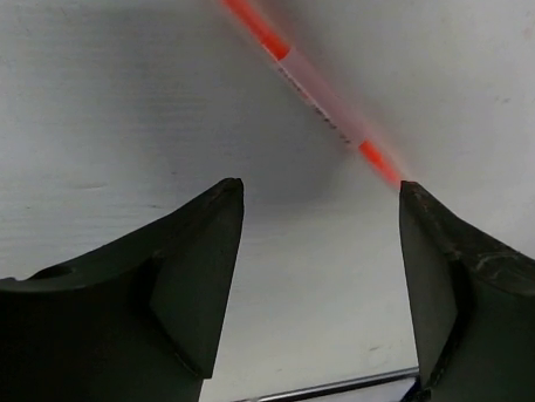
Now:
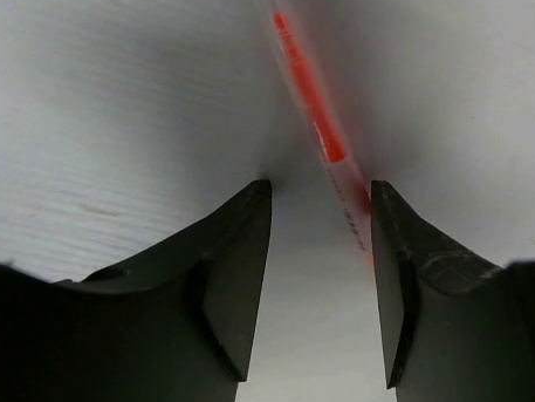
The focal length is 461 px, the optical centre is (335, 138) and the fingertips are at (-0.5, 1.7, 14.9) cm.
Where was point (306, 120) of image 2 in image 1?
[243, 32]
